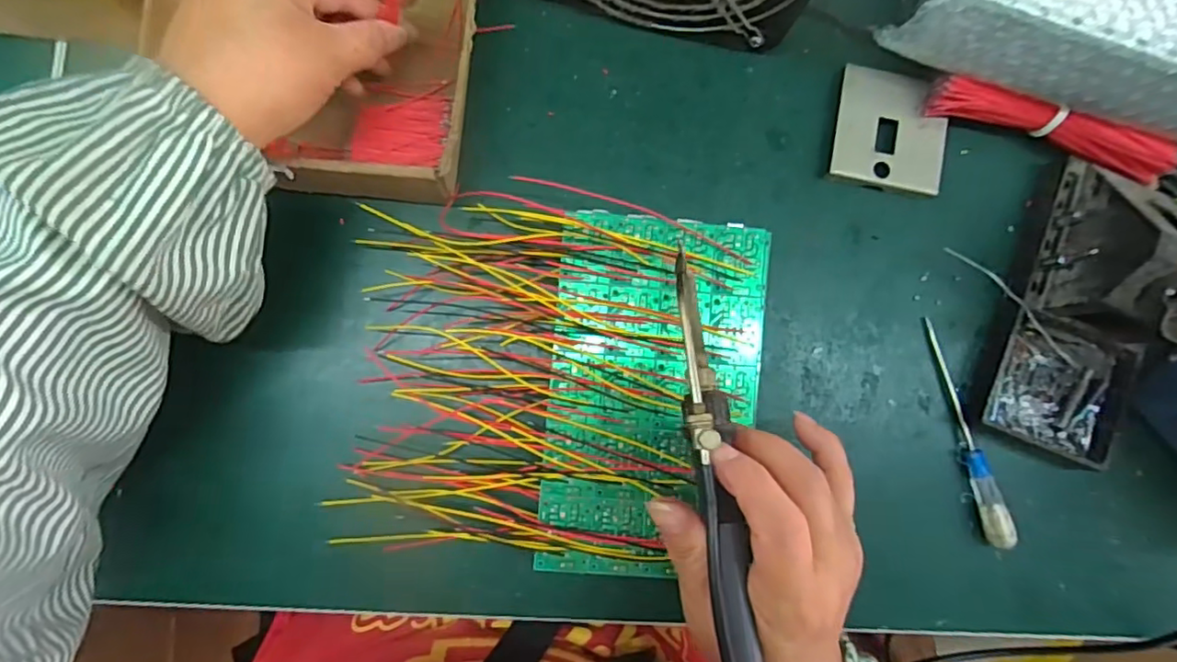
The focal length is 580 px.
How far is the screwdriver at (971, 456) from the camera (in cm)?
32.1
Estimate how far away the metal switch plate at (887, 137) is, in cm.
33.2
